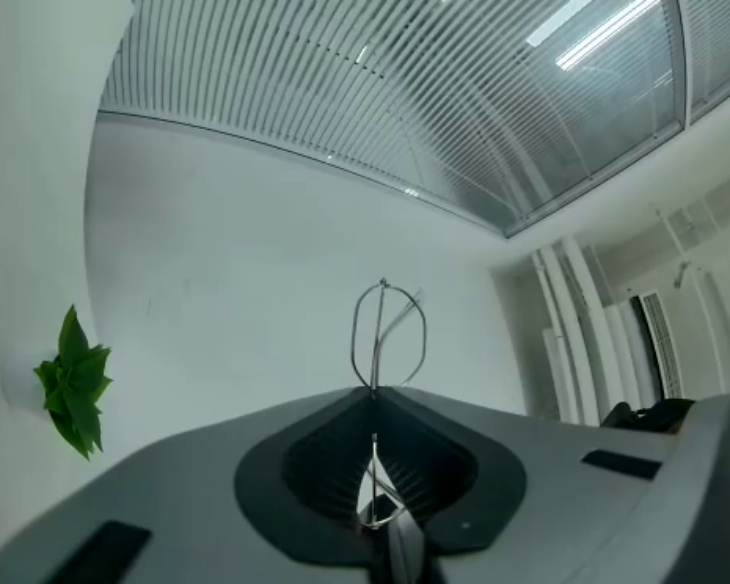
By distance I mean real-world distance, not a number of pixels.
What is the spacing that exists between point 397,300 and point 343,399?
0.89 m

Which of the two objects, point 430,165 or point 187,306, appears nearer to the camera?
point 187,306

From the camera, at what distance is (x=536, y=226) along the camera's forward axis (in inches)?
42.24

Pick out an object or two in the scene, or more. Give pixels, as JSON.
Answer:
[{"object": "plant", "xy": [76, 385]}]

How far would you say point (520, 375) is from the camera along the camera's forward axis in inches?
55.35

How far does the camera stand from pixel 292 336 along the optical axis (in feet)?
2.28

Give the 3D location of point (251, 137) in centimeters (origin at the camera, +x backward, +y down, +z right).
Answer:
(-51.4, -39.5, -30.2)

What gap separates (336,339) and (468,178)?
0.75m

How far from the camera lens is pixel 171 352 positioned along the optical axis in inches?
19.70

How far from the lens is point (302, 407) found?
8.7cm

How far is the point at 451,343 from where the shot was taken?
108.1cm

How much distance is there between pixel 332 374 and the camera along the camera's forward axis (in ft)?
2.37

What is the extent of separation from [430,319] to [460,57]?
960 millimetres

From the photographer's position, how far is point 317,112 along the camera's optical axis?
0.49 m

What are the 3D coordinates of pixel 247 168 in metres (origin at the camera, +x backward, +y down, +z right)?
(-0.587, -0.343, -0.340)

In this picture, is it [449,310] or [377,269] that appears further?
[449,310]

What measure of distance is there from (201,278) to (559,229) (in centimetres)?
172.4

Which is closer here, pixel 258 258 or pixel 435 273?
pixel 258 258
